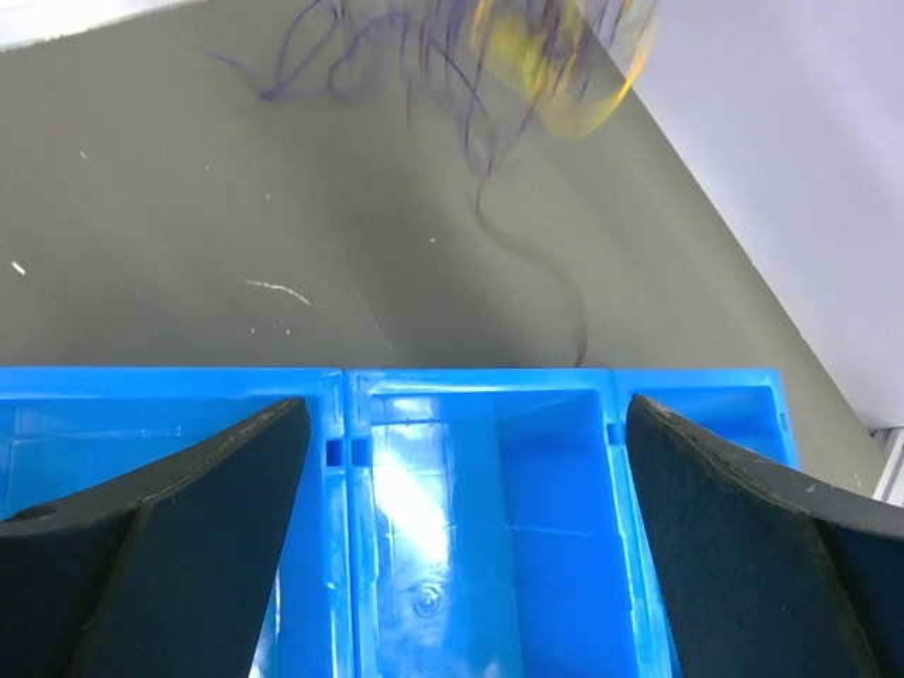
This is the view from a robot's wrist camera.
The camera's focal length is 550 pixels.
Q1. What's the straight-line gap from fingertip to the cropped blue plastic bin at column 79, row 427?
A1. Approximately 20.5 centimeters

